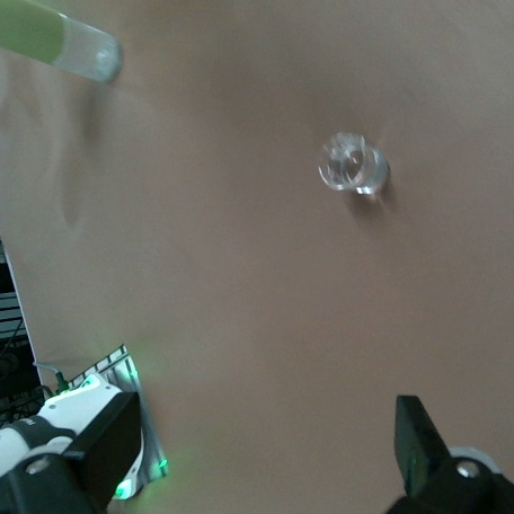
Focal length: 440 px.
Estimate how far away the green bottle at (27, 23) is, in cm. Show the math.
Physical size ≈ 7.1 cm
Edges: (15, 54), (36, 2)
Size in pixels = sqrt((36 - 15)^2 + (54 - 2)^2) = 56 px
Distance from the camera = focal length * physical size / size in pixels = 440 * 7.1 / 56 = 55.8 cm
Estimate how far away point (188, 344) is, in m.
0.58
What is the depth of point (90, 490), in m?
0.11
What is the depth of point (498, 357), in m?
0.37
